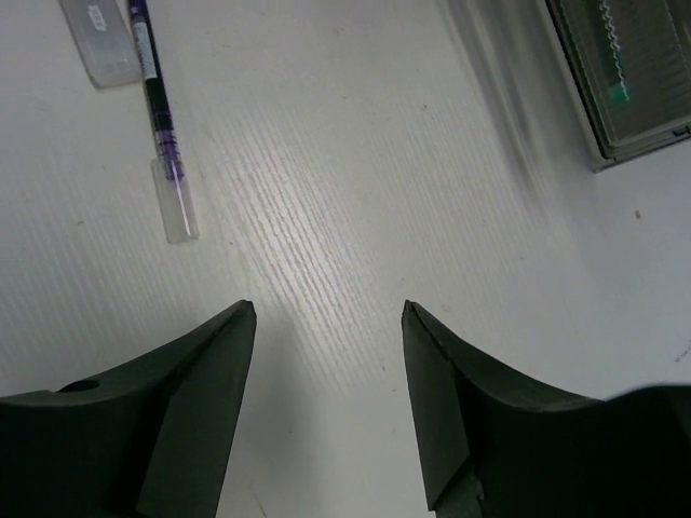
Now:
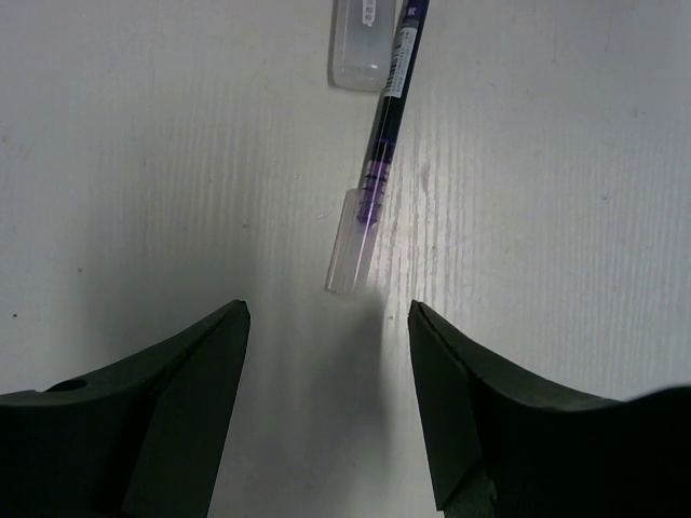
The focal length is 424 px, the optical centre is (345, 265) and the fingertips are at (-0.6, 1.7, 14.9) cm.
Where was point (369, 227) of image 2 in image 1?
[179, 181]
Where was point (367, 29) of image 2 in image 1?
[104, 33]
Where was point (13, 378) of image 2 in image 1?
out of view
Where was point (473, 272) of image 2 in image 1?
[278, 185]
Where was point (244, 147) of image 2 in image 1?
[47, 161]
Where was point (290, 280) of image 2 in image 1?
[139, 248]
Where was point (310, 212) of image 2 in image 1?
[128, 190]
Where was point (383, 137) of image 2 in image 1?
[157, 111]
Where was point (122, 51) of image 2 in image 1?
out of view
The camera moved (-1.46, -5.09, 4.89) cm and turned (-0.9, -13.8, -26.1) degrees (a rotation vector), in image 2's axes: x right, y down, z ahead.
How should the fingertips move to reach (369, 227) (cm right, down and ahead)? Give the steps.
In image 1: (179, 181)
Lens distortion: small
Without the rotation = (179, 181) rotated by (0.9, 13.8, 26.1) degrees = (337, 139)
Shift in y = 139 - 227 = -88 px
Pixels from centre = 139 - 265 = -126 px
Depth = (focal length × move down - pixels from centre × move ahead) / shift = (424 × (-5.09) - (-126) × 4.89) / (-88) = (-2158.16 - (-616.14)) / (-88) = -1542.02 / (-88) = 17.5 cm
Right of the camera = (x - centre x) × depth / focal length = (369 - 345) × 17.5 / 424 = 1.0 cm
Down from the camera = (y - centre y) × depth / focal length = (227 - 265) × 17.5 / 424 = -1.6 cm
From the fingertips = (right, down, depth) - fingertips = (1.0, -1.6, 17.5) - (-0.6, 1.7, 14.9) = (1.6, -3.3, 2.6) cm
Would the fingertips close on that exact spot? no
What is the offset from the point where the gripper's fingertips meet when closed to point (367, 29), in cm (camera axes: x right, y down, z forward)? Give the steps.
In image 1: (104, 33)
Lens distortion: too large to triangulate
Estimated depth ≈ 17.1 cm
Right of the camera = (x - centre x) × depth / focal length = (367 - 345) × 17.1 / 424 = 0.9 cm
Down from the camera = (y - centre y) × depth / focal length = (29 - 265) × 17.1 / 424 = -9.5 cm
From the fingertips = (right, down, depth) - fingertips = (0.9, -9.5, 17.1) - (-0.6, 1.7, 14.9) = (1.5, -11.2, 2.2) cm
Would the fingertips close on that exact spot? no
